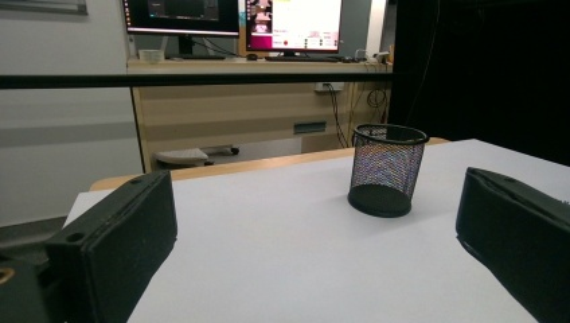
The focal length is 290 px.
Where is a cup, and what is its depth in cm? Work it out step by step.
Location: (389, 144)
Edges: (354, 165), (417, 175)
Size in the image = sqrt((417 - 354)^2 + (175 - 165)^2) = 64 px
Real size: about 7.7 cm
Depth = focal length * real size / size in the image = 290 * 7.7 / 64 = 34.9 cm
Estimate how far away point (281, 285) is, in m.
0.250
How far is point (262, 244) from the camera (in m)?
0.304
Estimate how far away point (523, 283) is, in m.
0.067
